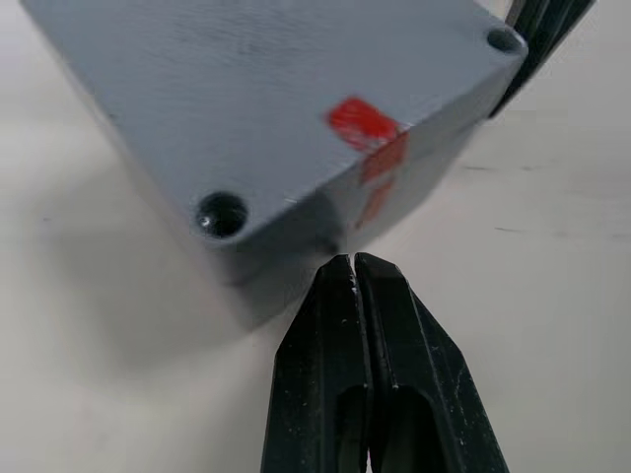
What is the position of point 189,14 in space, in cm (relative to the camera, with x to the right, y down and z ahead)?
(-2.2, -3.9, 6.8)

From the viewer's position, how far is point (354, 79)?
6.7cm

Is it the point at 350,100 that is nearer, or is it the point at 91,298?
the point at 350,100

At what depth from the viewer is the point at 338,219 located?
7.1 centimetres

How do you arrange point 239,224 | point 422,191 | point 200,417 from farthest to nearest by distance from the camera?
point 422,191
point 200,417
point 239,224

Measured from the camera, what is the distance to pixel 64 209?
104 millimetres

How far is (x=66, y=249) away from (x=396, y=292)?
0.275ft

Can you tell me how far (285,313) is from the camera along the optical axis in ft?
0.323

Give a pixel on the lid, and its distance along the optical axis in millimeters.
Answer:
(295,89), 65 millimeters

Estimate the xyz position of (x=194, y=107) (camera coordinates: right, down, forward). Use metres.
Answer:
(-0.019, -0.020, 0.061)

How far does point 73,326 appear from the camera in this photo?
0.091m

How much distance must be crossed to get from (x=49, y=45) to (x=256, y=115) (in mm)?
38

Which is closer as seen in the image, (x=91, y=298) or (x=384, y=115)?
(x=384, y=115)

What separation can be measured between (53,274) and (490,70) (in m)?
0.109

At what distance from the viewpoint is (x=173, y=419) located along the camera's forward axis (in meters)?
0.083

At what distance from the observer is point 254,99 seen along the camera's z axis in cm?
6.3

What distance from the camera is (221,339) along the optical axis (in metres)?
0.093
